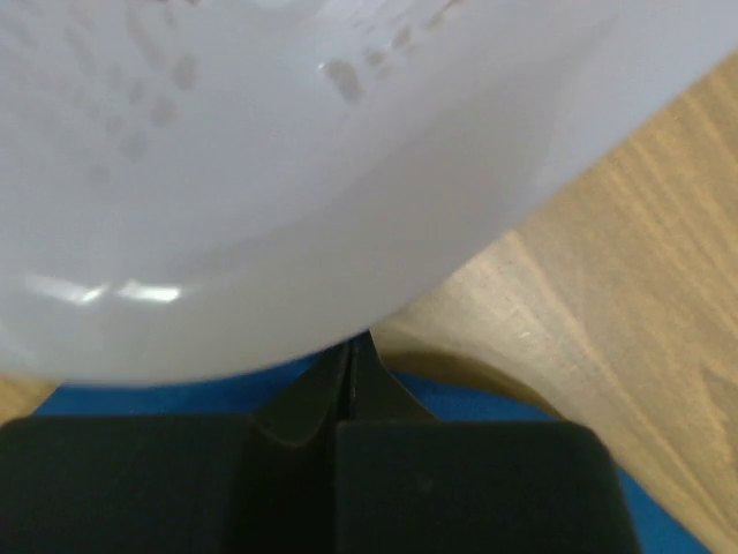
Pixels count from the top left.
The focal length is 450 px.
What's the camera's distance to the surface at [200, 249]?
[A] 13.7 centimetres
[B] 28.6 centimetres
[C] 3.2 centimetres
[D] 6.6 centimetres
A
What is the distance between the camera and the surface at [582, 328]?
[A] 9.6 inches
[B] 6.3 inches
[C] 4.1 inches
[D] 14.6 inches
B
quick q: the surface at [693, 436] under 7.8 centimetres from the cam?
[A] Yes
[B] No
B
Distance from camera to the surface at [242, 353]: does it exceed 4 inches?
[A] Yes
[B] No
A
